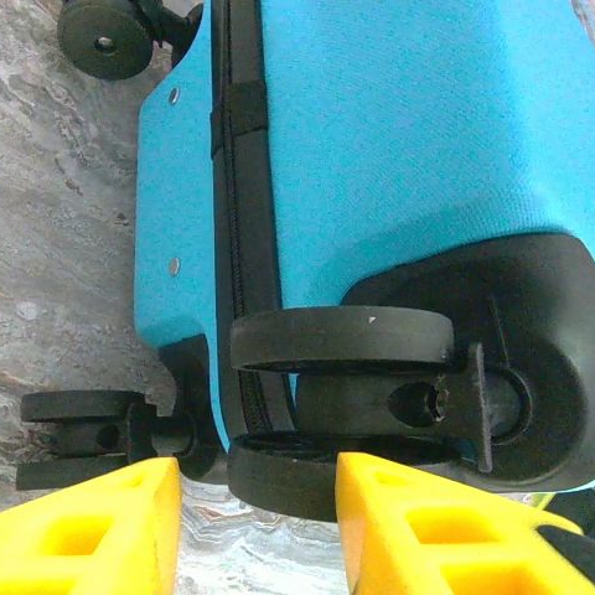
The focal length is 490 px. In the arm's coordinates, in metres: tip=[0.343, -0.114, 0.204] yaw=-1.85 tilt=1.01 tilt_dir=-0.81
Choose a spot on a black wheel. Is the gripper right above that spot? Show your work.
Black wheel: pixel (285, 477)
Going straight down, the gripper lands at: (20, 483)
Gap right in the picture ≈ 0.015 m
Gap up in the picture ≈ 0.001 m
Picture right, in the arm's axes = (cos(yaw), sin(yaw)) = (cos(-1.85), sin(-1.85)) = (-0.276, -0.961)
Picture up, in the arm's axes = (-sin(yaw), cos(yaw)) = (0.961, -0.276)
Move = gap right × picture right + gap up × picture up = 0.015 × (-0.276, -0.961) + 0.001 × (0.961, -0.276) = (-0.003, -0.015) m
Goal = tip + move = (0.343, -0.114) + (-0.003, -0.015) = (0.340, -0.129) m
Distance to move = √((-0.003)² + (-0.015)²) = 0.015 m
Lined up (within 0.02 m)? 0.015 < 0.02, so yes
